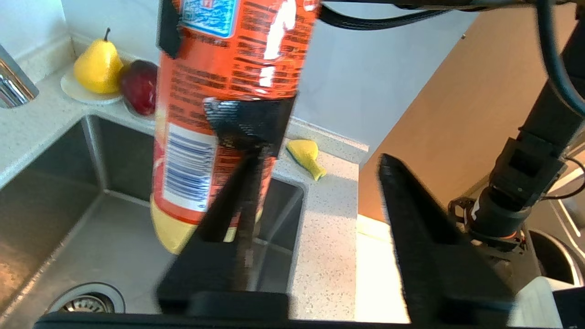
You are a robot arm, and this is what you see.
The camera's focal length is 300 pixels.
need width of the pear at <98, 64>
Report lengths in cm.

Somewhere near 7.3 centimetres.

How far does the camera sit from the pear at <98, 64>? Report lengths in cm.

Close to 46.8 centimetres.

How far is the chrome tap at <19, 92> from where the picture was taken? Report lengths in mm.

194 millimetres.

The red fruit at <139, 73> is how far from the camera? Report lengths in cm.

Roughly 46.8 centimetres.

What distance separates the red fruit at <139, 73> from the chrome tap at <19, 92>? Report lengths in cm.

That's roughly 29.9 centimetres.

